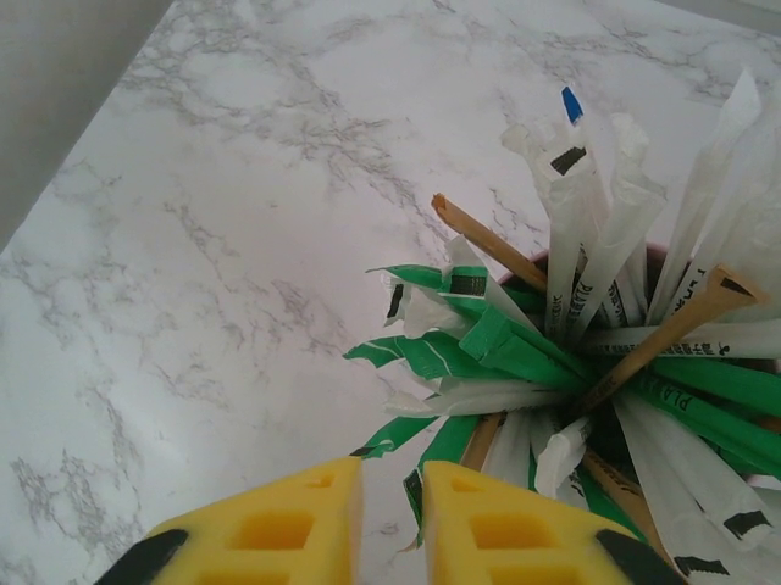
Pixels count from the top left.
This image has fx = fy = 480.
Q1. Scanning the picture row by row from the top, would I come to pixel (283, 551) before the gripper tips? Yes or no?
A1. no

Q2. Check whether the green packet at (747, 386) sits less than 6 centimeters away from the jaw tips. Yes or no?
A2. no

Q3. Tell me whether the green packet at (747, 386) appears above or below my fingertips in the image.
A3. above

